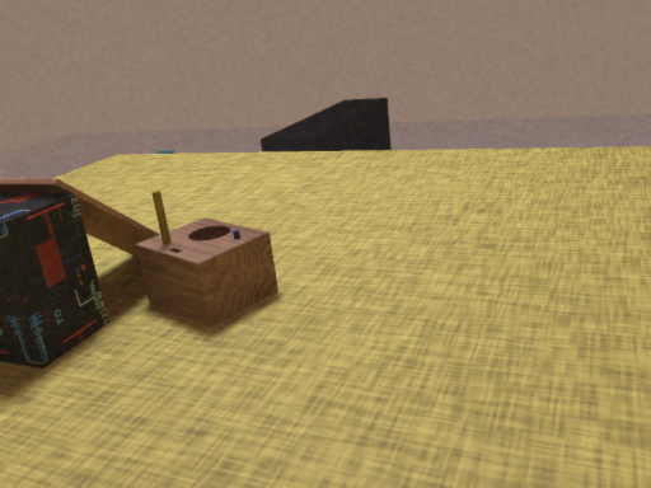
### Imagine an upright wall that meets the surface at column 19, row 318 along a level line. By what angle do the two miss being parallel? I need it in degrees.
0 deg

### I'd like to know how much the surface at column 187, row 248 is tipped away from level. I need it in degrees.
0 deg

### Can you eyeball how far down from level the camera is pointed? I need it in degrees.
21 deg

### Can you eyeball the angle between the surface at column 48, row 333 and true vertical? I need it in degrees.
0 deg

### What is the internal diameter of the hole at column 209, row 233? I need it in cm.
3.5 centimetres

